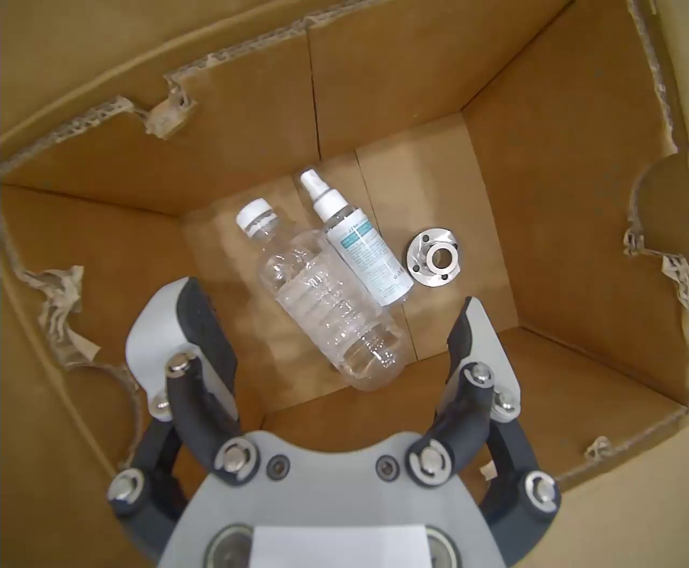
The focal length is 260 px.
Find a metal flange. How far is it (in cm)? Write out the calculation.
Position in the image: (433, 258)
Edge pixels: (429, 229), (435, 287)
Span in pixels = √((435 − 429)² + (287 − 229)²) = 58 px
Real span ≈ 5.6 cm
Depth = focal length × real span ÷ span in pixels = 260 × 5.6 ÷ 58 = 25.1 cm
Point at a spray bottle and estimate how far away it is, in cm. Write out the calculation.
Position in the image: (360, 253)
Edge pixels: (303, 173), (402, 298)
Span in pixels = √((402 − 303)² + (298 − 173)²) = 159 px
Real span ≈ 14.0 cm
Depth = focal length × real span ÷ span in pixels = 260 × 14.0 ÷ 159 = 22.9 cm
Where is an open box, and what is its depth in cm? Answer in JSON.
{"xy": [538, 134], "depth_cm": 16.7}
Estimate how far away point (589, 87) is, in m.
0.120
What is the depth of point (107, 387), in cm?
11.9
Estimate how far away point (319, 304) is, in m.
0.185
